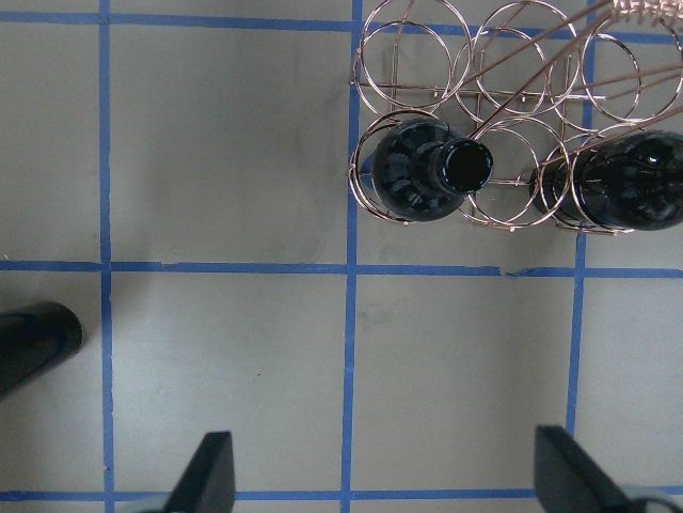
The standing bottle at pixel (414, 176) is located 0.18 m from the end effector's fingertips.
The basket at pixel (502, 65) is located 0.44 m from the end effector's fingertips.
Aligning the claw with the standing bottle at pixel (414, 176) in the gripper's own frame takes 0.03 m to the right and 0.09 m up.
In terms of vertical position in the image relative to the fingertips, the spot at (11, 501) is further down.
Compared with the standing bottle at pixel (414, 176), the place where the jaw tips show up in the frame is lower.
